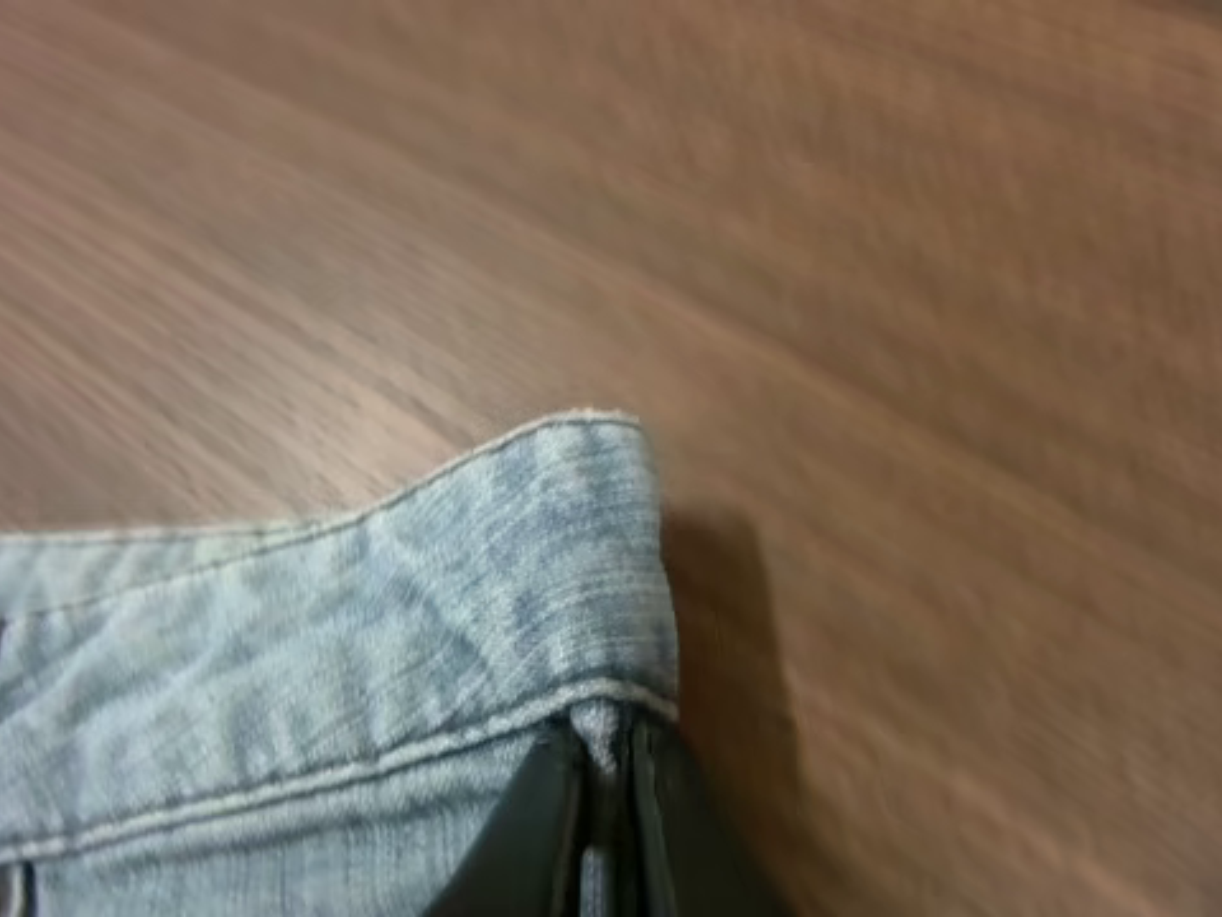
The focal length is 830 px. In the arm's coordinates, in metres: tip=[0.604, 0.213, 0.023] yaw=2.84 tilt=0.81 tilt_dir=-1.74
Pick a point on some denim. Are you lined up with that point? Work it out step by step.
Denim: at (194, 722)
Going straight down, the gripper lands at: (653, 764)
Gap right in the image ≈ -0.076 m
Gap up in the image ≈ 0.006 m
Image right, in the arm's axes = (cos(yaw), sin(yaw)) = (cos(2.84), sin(2.84)) = (-0.955, 0.297)
Image up, in the arm's axes = (-sin(yaw), cos(yaw)) = (-0.297, -0.955)
Move = gap right × image right + gap up × image up = -0.076 × (-0.955, 0.297) + 0.006 × (-0.297, -0.955) = (0.071, -0.028) m
New position = tip + move = (0.604, 0.213) + (0.071, -0.028) = (0.675, 0.185) m
Length of the move = √(0.071² + (-0.028)²) = 0.076 m
Lined up (within 0.02 m)? 0.076 ≥ 0.02, so no
